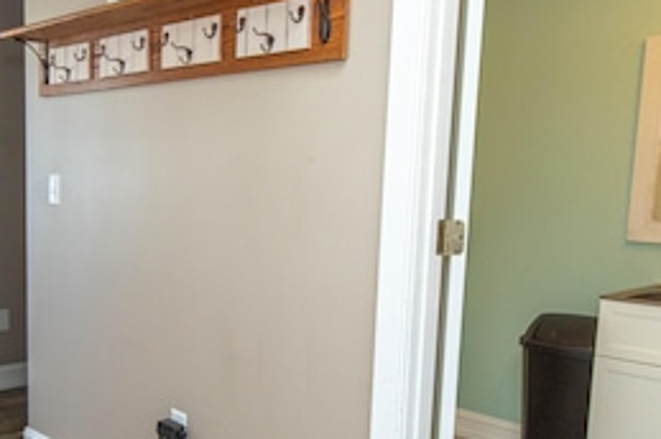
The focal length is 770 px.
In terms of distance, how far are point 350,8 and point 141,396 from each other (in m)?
1.43

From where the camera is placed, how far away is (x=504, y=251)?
3745 millimetres

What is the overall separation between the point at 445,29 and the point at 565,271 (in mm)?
1953

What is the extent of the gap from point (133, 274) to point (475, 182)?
187cm

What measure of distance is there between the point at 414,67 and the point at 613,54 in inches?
73.0

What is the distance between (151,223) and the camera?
2.50 m

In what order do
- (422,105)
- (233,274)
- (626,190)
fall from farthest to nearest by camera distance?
1. (626,190)
2. (233,274)
3. (422,105)

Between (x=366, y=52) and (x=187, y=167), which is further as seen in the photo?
(x=187, y=167)

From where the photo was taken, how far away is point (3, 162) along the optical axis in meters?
3.93

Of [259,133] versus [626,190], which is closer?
[259,133]

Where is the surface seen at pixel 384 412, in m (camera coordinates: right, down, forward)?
(0.12, 0.47, 1.92)

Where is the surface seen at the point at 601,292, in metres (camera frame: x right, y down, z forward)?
(1.07, 0.32, 3.50)

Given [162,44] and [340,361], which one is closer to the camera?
[340,361]

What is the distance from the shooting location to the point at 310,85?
2087mm

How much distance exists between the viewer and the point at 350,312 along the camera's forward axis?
2.01m

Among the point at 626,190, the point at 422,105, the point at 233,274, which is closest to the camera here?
the point at 422,105

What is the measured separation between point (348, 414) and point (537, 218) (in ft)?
6.30

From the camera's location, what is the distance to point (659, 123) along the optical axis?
3.36m

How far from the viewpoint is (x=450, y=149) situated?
77.3 inches

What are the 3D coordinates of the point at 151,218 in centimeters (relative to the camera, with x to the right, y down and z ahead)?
(-60, 0, 250)

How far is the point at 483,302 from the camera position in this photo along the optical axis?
12.5ft

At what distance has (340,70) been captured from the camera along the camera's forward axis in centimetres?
203

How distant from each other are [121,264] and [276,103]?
87 centimetres
